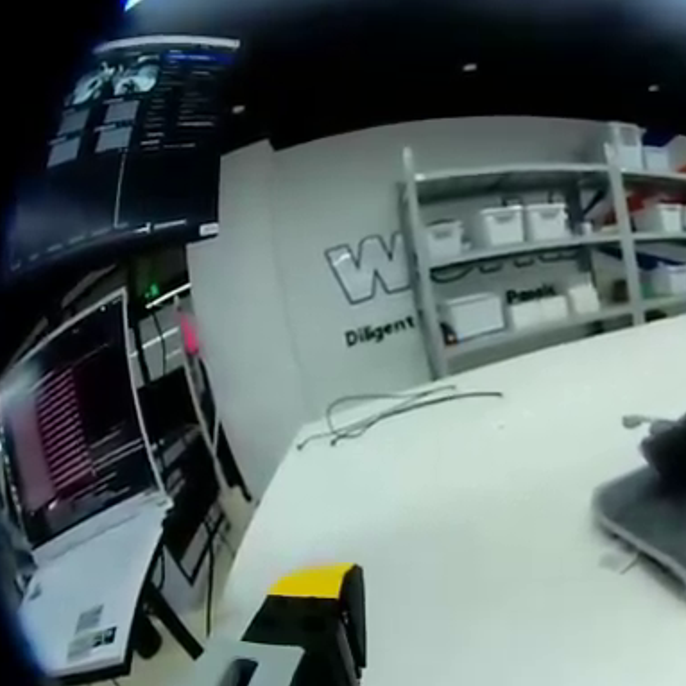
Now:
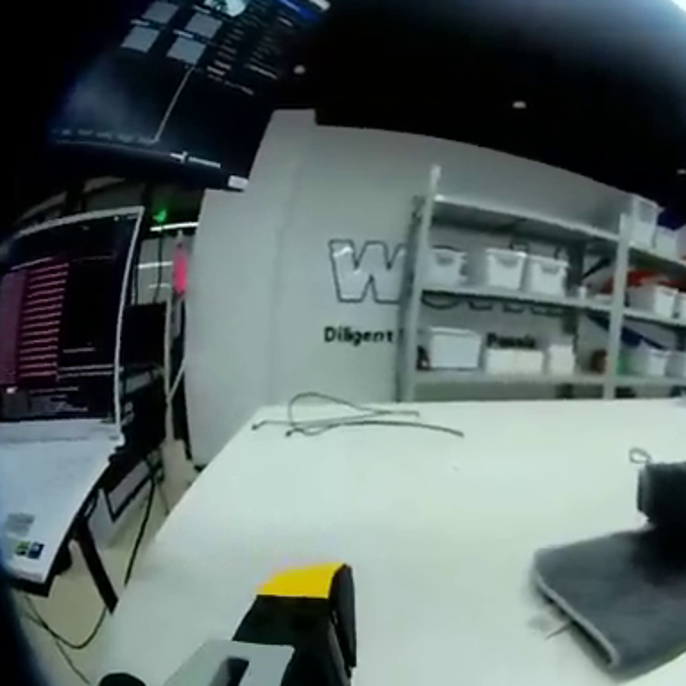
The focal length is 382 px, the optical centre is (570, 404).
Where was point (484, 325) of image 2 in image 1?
[499, 284]
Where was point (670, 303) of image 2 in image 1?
[677, 218]
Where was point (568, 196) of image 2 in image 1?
[547, 139]
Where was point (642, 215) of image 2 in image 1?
[625, 140]
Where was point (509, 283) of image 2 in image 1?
[512, 239]
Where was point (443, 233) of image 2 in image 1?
[433, 209]
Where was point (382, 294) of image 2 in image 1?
[391, 284]
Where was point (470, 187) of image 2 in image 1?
[446, 158]
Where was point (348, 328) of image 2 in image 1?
[367, 327]
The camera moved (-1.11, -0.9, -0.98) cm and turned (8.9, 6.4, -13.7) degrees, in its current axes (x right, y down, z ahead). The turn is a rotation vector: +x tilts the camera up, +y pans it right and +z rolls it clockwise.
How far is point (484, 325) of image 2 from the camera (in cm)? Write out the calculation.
In image 1: (499, 284)
Lens distortion: small
With the camera's turn undone = (499, 284) rotated by (-8.9, -6.4, 13.7) degrees = (481, 326)
Parallax in x = 481 − 484 = -3 px, too small to triangulate
Estimated depth ≈ 299.3 cm
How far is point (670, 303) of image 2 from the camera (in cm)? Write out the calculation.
In image 1: (677, 218)
Lens distortion: too large to triangulate
Estimated depth ≈ 334.6 cm
